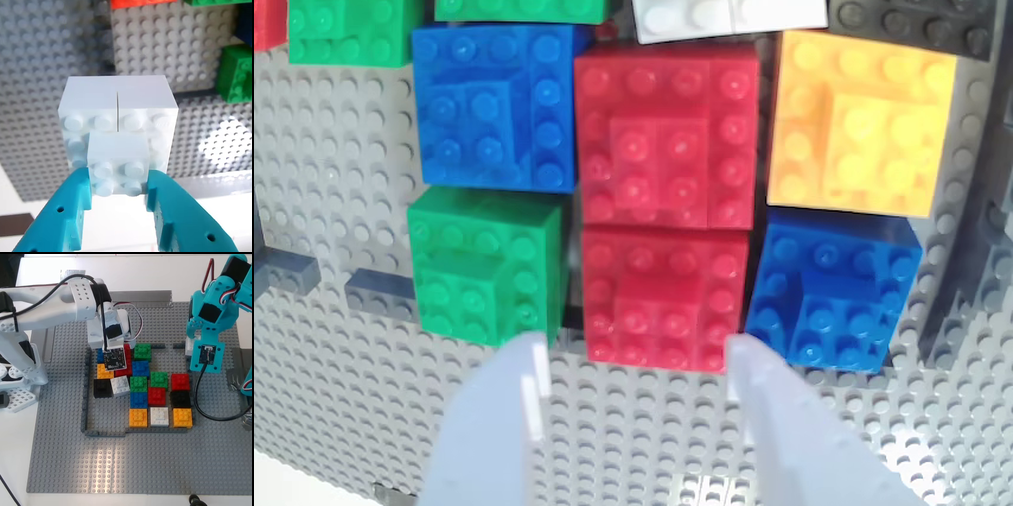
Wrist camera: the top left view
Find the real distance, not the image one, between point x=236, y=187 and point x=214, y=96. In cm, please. about 13.5 cm
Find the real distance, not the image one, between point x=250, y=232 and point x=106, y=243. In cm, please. about 19.4 cm
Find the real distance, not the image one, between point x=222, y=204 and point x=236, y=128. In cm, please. about 11.6 cm
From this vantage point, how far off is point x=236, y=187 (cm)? about 24.9 cm
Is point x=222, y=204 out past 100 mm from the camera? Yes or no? yes
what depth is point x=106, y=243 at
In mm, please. about 303 mm
